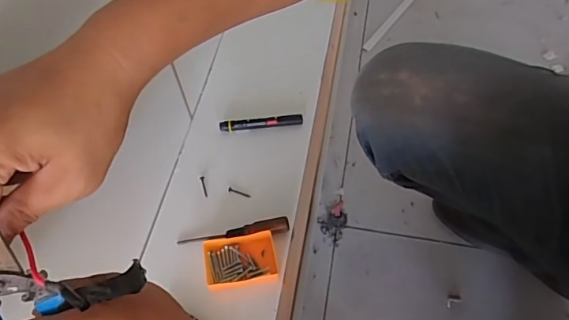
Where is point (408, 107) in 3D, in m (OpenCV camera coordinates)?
(0.135, -0.058, 0.518)

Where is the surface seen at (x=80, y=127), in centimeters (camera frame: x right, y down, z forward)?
(-11.3, -1.8, 24.7)

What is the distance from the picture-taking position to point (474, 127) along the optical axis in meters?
0.504

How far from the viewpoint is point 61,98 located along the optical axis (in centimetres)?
23.9

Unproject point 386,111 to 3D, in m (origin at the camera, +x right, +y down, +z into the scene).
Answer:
(0.114, -0.055, 0.528)

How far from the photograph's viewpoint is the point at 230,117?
0.735m

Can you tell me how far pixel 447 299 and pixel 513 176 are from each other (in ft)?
1.070

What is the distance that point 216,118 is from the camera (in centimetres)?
73.1

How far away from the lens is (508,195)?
52.3 centimetres

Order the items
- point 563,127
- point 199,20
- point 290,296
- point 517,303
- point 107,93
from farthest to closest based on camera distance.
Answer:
point 517,303, point 290,296, point 563,127, point 199,20, point 107,93

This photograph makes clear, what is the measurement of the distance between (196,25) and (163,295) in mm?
181

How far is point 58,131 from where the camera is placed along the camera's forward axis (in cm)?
24.0

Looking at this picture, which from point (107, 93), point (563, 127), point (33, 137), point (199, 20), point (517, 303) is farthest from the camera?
point (517, 303)

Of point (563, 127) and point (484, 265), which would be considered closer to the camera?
point (563, 127)

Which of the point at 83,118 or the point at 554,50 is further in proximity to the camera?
the point at 554,50

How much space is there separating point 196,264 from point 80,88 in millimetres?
416

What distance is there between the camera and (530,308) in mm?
737

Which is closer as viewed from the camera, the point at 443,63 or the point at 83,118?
the point at 83,118

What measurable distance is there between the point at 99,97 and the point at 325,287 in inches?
24.33

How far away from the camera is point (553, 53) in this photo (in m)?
0.965

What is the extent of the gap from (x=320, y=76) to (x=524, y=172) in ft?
1.231

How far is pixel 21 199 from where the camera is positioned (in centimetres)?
25.2

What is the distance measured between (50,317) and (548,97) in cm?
48.4
